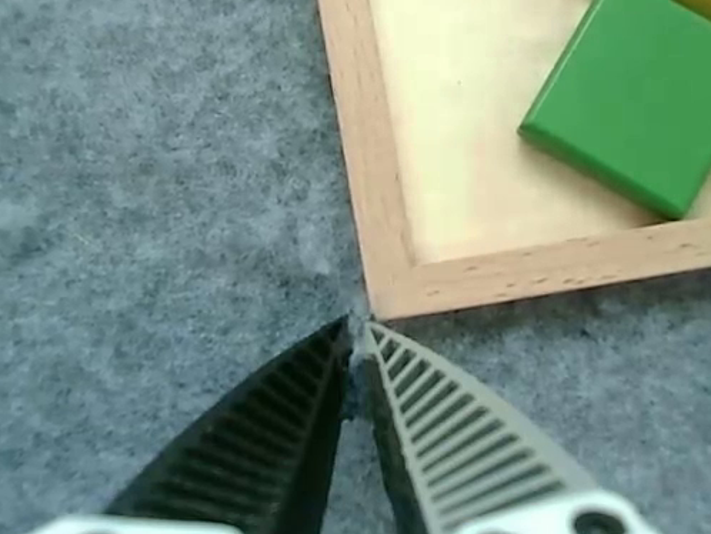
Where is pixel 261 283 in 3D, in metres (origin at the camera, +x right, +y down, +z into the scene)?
(-0.019, 0.003, 0.135)

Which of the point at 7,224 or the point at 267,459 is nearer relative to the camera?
the point at 267,459

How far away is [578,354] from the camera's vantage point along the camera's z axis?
12.6cm

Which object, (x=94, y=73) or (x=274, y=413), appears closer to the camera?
(x=274, y=413)

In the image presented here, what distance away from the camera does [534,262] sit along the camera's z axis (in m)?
0.119

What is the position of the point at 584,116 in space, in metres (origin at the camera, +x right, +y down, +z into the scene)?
(0.042, -0.028, 0.116)

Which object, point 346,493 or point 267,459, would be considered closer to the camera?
point 267,459

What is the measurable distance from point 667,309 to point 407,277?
0.052 meters

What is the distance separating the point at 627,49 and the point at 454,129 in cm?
3.5

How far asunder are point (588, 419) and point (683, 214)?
43mm

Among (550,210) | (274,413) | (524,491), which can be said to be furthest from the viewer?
(550,210)

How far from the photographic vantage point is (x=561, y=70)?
0.116 m

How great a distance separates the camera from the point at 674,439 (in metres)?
0.124

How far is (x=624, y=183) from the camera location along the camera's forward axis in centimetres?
11.5

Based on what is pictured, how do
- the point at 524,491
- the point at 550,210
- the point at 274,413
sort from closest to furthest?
1. the point at 524,491
2. the point at 274,413
3. the point at 550,210

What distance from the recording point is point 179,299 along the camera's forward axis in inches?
5.39

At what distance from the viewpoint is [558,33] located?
12.6 centimetres

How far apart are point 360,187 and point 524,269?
36 mm

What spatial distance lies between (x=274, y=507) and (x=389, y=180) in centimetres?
6.7

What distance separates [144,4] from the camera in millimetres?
139

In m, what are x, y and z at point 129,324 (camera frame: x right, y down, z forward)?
(-0.047, 0.012, 0.138)

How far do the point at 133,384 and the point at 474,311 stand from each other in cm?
7.2

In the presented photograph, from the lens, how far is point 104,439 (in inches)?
5.45
